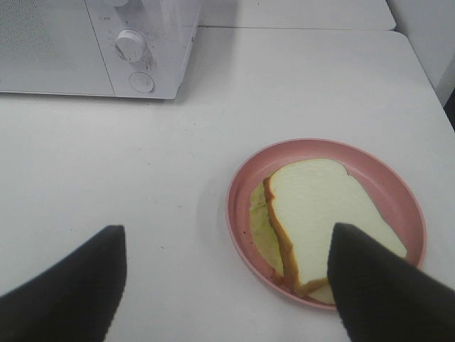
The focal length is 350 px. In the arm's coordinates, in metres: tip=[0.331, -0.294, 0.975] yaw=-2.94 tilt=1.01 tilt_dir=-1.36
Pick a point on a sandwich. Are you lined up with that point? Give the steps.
Sandwich: pixel (313, 213)
Going straight down, the gripper lands: below the picture
Offset right in the picture ~ 0.087 m
Offset up in the picture ~ 0.120 m
Picture right, in the arm's axes = (cos(yaw), sin(yaw)) = (cos(-2.94), sin(-2.94)) = (-0.980, -0.200)
Picture up, in the arm's axes = (-sin(yaw), cos(yaw)) = (0.200, -0.980)
Move = offset right * picture right + offset up * picture up = 0.087 * (-0.980, -0.200) + 0.120 * (0.200, -0.980) = (-0.061, -0.135) m
New position = tip + move = (0.331, -0.294) + (-0.061, -0.135) = (0.270, -0.429) m
Length of the move = sqrt((-0.061)**2 + (-0.135)**2) = 0.148 m
Lined up (within 0.02 m)? 0.148 >= 0.02, so no
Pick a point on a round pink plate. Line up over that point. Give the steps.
Round pink plate: pixel (397, 192)
Going straight down, the gripper lands: below the picture
Offset right in the picture ~ 0.198 m
Offset up in the picture ~ 0.165 m
Picture right, in the arm's axes = (cos(yaw), sin(yaw)) = (cos(-2.94), sin(-2.94)) = (-0.980, -0.200)
Picture up, in the arm's axes = (-sin(yaw), cos(yaw)) = (0.200, -0.980)
Move = offset right * picture right + offset up * picture up = 0.198 * (-0.980, -0.200) + 0.165 * (0.200, -0.980) = (-0.161, -0.201) m
New position = tip + move = (0.331, -0.294) + (-0.161, -0.201) = (0.170, -0.495) m
Length of the move = sqrt((-0.161)**2 + (-0.201)**2) = 0.258 m
Lined up to begin with (within 0.02 m)? 0.258 >= 0.02, so no
